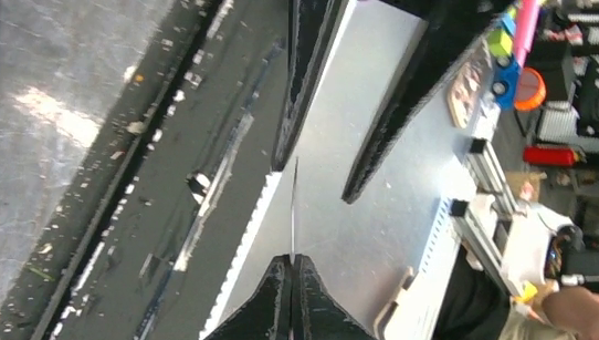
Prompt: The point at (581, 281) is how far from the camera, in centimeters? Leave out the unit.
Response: 87.7

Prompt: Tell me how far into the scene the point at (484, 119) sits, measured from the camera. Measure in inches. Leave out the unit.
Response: 31.7

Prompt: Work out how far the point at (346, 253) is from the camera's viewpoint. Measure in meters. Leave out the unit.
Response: 0.525

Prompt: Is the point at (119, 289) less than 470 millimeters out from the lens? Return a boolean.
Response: true

